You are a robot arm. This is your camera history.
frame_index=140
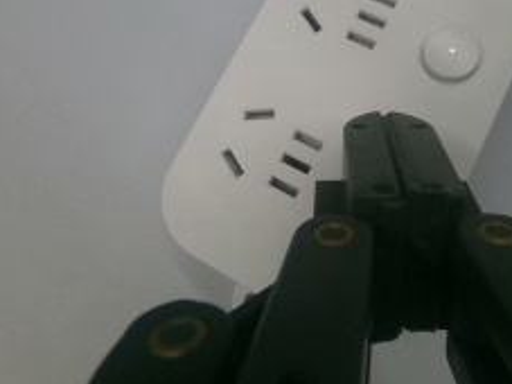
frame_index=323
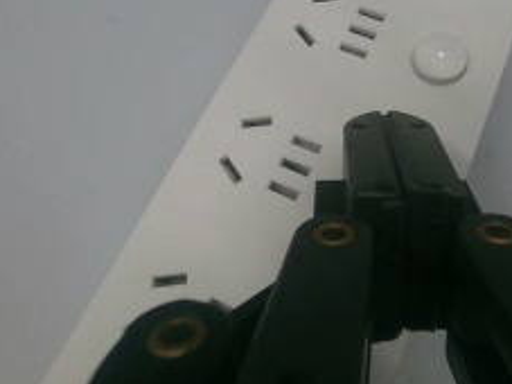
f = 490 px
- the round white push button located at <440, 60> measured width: 0.015 m
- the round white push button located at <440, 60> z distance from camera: 0.128 m
